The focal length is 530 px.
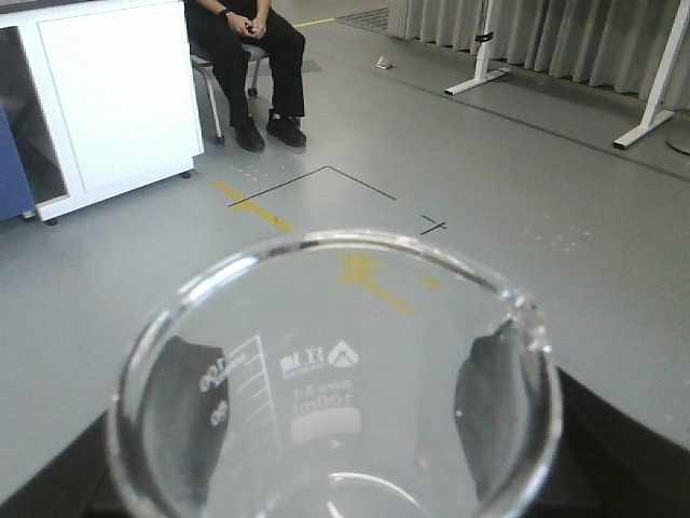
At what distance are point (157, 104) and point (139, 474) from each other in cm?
219.0

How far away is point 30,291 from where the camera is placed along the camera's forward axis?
1.69 m

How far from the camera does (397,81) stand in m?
3.45

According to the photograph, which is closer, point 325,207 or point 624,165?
point 325,207

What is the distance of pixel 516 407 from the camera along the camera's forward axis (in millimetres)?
96

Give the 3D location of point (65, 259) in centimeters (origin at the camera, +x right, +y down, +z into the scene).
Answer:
(-95.2, 6.1, 183.3)

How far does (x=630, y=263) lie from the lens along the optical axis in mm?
1895

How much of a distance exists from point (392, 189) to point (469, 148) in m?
0.60

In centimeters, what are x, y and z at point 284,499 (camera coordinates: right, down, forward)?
(-1.4, 5.8, 12.2)

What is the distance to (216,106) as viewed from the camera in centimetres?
279.8

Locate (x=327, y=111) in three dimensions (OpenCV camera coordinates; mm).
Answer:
(-98, -735, 3012)

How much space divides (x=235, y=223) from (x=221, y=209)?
127 mm

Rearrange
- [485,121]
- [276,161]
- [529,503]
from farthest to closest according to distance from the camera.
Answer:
[485,121] > [276,161] > [529,503]

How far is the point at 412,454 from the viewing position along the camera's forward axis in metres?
0.13

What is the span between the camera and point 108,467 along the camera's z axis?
8.2 centimetres

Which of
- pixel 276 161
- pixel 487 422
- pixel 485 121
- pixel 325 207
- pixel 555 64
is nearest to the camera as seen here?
pixel 487 422

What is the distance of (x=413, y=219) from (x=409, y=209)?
74 mm

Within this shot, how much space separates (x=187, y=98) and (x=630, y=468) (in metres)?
2.27

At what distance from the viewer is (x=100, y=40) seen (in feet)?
6.03

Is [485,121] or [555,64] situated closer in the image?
[485,121]

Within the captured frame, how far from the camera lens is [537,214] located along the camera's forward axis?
2.16 m

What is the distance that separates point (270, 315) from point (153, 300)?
1.67 meters

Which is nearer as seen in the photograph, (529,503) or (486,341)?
(529,503)
